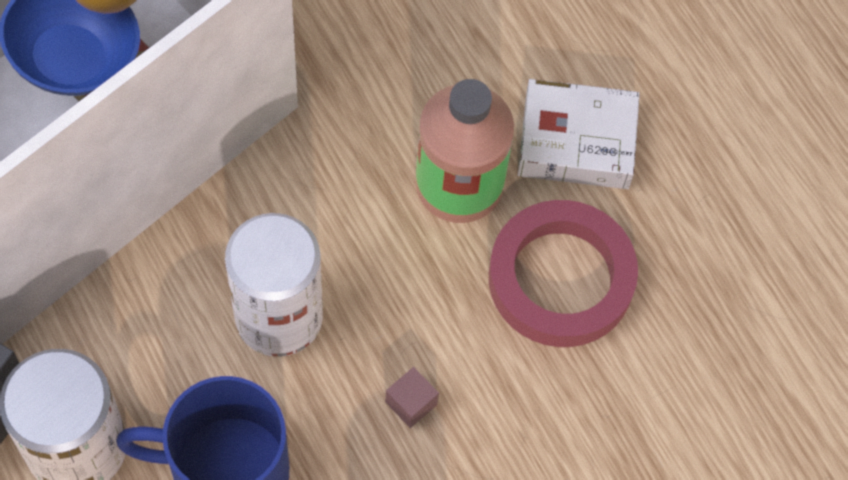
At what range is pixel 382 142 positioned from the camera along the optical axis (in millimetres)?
1411

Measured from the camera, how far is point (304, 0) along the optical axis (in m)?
1.461

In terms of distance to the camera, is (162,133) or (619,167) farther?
(619,167)

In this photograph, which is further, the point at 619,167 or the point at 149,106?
the point at 619,167

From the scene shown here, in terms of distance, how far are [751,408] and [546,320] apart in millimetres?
167

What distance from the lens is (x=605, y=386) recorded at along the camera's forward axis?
1.337 meters

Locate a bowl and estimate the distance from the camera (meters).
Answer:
[67,44], 1.327 meters

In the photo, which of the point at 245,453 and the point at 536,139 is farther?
the point at 536,139

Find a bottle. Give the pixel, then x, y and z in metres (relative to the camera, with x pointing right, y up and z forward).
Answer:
(463, 151), at (0.029, 0.064, 1.290)

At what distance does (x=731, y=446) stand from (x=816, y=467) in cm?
6.4

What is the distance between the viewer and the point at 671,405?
133.3 centimetres

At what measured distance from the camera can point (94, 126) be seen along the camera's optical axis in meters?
1.189

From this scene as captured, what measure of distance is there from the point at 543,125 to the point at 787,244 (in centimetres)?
21.1

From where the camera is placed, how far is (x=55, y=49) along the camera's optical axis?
4.342 feet

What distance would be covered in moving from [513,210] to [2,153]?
401mm

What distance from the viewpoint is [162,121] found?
1260 mm

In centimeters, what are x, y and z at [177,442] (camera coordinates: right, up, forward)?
(-17.6, -14.4, 127.1)

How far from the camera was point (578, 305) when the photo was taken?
1362 millimetres

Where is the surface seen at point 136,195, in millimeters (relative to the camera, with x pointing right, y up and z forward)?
(-212, 33, 1317)
